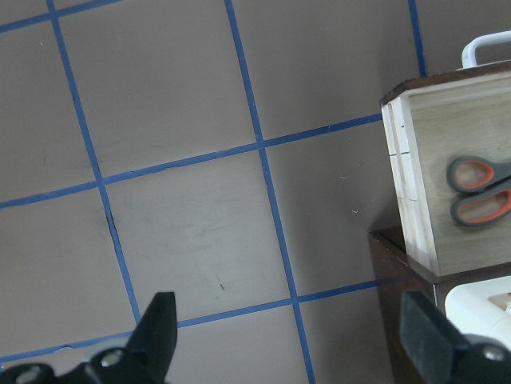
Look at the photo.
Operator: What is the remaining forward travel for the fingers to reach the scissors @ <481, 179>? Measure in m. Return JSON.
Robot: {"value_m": 0.245}
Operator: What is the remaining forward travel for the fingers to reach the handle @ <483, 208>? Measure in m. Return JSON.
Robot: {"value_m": 0.248}
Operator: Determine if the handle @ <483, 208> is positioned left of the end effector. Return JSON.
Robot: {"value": false}
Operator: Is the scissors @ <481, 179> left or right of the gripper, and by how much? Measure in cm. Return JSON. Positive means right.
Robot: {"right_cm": 23.1}
